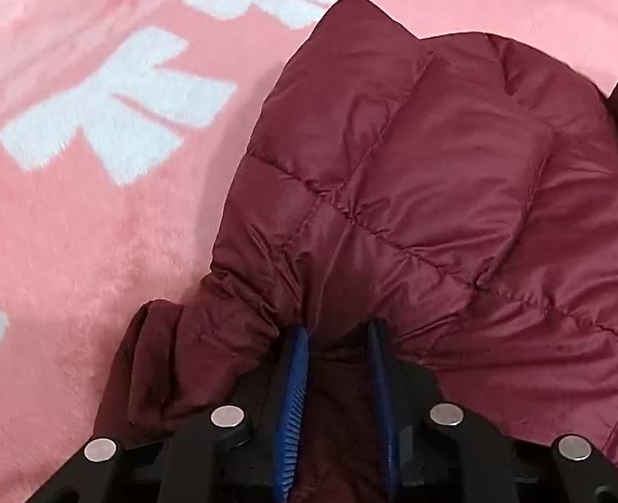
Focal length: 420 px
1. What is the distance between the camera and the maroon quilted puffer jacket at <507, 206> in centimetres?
12.7 centimeters.
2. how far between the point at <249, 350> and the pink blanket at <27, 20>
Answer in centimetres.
29.1 centimeters.
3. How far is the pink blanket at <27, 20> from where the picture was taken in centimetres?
22.3 centimeters.
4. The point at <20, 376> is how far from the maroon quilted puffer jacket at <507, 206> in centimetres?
16.9 centimeters.
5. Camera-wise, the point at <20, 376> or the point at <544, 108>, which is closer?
The point at <20, 376>.
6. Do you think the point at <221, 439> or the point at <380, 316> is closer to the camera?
The point at <221, 439>.
